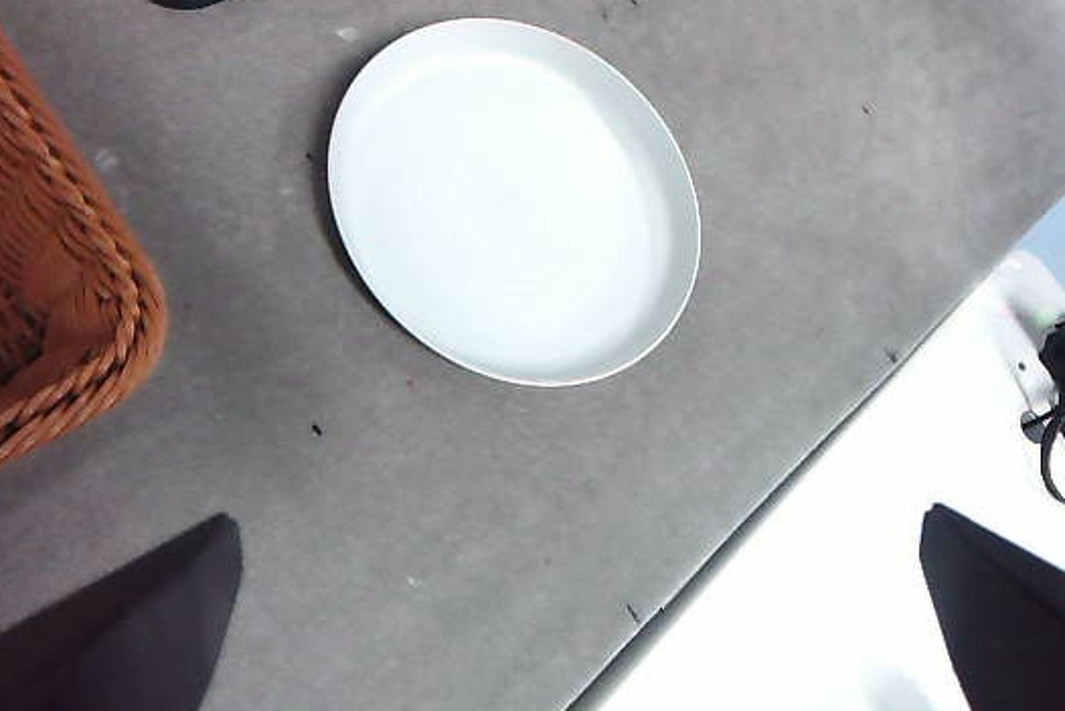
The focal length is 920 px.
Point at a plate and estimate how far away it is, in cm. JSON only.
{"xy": [513, 191], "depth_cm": 44.7}
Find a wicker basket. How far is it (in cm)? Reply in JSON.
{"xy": [45, 323], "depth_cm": 33.7}
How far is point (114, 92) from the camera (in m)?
0.383
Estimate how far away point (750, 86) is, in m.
0.545
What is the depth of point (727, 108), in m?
0.531
